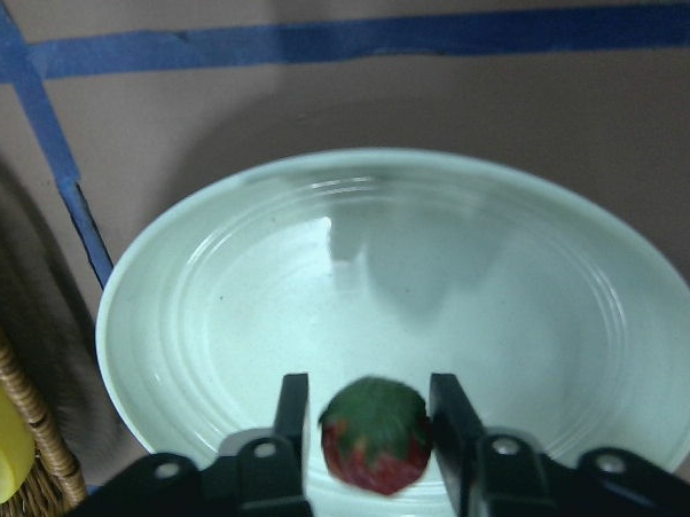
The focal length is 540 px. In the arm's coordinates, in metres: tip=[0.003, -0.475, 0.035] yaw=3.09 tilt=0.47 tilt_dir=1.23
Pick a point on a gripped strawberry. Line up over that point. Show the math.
Gripped strawberry: pixel (375, 423)
Going straight down, the gripper lands at: (370, 403)
Offset right in the image ≈ 0.002 m
Offset up in the image ≈ 0.016 m (as if seen from straight overhead; perspective puts the point's pixel below the landing spot)
Image right, in the arm's axes = (cos(yaw), sin(yaw)) = (cos(3.09), sin(3.09)) = (-0.999, 0.052)
Image up, in the arm's axes = (-sin(yaw), cos(yaw)) = (-0.052, -0.999)
Move = offset right × image right + offset up × image up = 0.002 × (-0.999, 0.052) + 0.016 × (-0.052, -0.999) = (-0.003, -0.016) m
New position = tip + move = (0.003, -0.475) + (-0.003, -0.016) = (0.000, -0.491) m
Distance to move = √((-0.003)² + (-0.016)²) = 0.016 m
Lined up before the move (within 0.02 m)? 0.016 < 0.02, so yes
